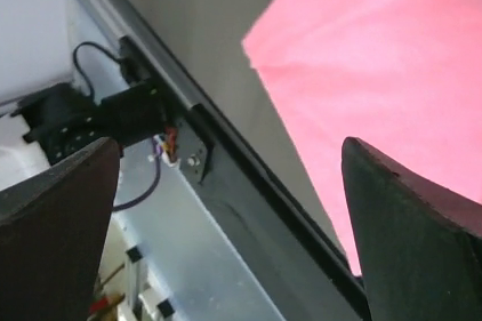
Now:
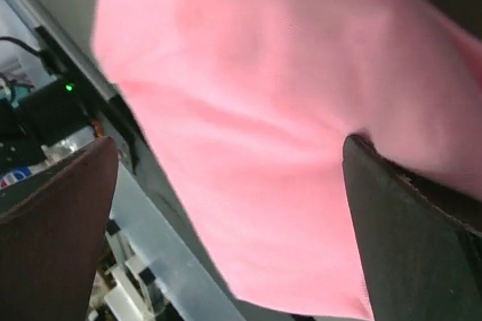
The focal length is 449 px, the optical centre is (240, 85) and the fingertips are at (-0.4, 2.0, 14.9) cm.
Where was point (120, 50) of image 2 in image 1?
[286, 31]
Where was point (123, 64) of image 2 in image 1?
[280, 47]
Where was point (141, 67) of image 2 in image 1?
[301, 48]
